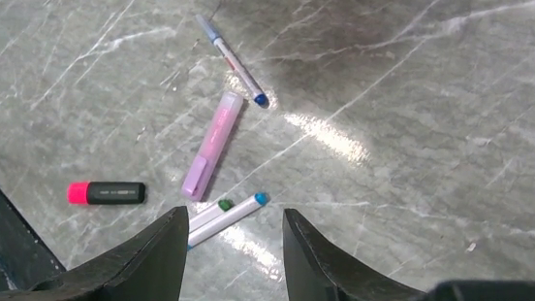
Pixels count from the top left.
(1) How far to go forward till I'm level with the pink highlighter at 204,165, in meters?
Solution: Roughly 0.166 meters.
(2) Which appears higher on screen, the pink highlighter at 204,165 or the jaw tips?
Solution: In the image, the pink highlighter at 204,165 appears higher than the jaw tips.
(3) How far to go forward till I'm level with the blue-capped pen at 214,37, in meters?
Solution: Roughly 0.288 meters.
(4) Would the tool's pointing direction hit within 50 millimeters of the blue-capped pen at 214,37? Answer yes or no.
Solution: no
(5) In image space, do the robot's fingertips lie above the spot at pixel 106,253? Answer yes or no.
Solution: Yes.
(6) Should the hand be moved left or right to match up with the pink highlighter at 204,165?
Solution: Left, that's it.
